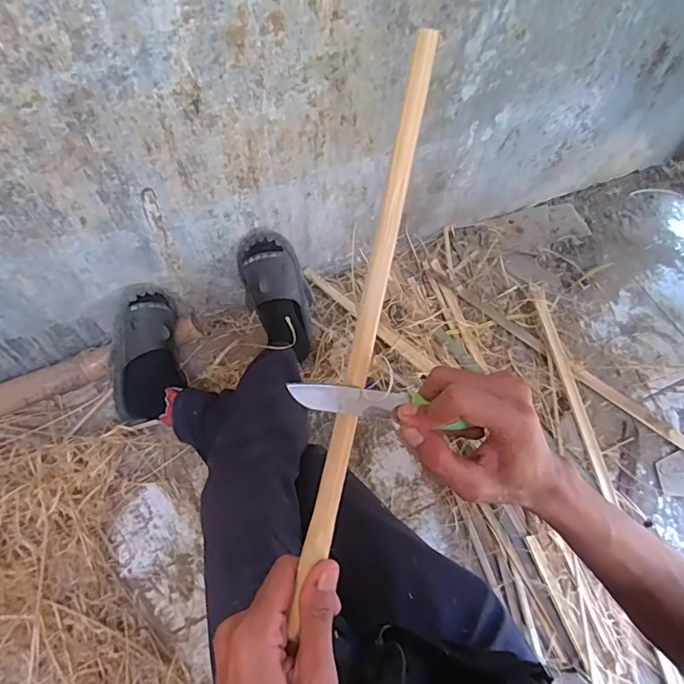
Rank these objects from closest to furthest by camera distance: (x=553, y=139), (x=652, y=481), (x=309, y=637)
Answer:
(x=309, y=637), (x=652, y=481), (x=553, y=139)

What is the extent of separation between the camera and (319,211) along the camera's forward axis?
3.439 ft

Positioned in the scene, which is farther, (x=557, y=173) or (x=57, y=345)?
(x=557, y=173)

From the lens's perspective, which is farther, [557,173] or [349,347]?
[557,173]

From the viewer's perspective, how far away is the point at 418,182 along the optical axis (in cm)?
114.2

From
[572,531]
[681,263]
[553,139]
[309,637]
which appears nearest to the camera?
[309,637]

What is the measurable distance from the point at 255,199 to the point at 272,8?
33.2cm

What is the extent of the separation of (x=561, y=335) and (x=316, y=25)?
0.85m

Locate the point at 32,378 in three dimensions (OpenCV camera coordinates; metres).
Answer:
(-0.659, 0.078, 1.053)

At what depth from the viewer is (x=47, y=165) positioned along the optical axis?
28.73 inches

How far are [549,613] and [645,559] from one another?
2.004 ft

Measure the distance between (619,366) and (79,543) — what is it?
1227 millimetres

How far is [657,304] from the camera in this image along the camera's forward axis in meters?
1.27

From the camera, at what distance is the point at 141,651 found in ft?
2.75

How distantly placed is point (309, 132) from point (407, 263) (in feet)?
1.62

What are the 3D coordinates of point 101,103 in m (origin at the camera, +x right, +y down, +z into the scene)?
(-0.334, -0.332, 0.689)

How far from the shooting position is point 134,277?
99.1 cm

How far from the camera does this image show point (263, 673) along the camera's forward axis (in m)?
0.27

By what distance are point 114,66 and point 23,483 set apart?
0.76 metres

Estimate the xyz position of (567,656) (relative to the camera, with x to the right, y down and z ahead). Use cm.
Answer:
(40.2, 56.1, 83.8)

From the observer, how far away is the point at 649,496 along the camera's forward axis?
39.73 inches

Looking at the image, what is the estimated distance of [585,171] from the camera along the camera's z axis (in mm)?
1407
